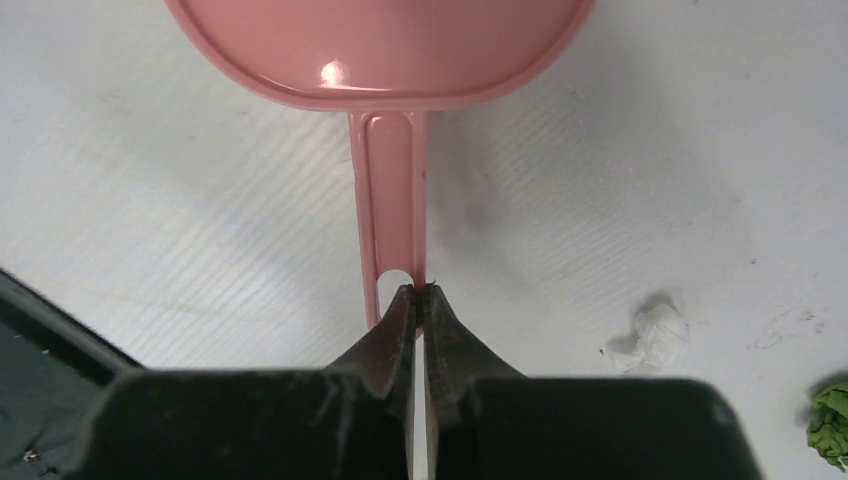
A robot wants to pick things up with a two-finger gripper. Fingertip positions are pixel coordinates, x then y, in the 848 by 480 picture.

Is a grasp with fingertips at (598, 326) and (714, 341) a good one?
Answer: Yes

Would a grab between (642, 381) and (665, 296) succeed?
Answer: No

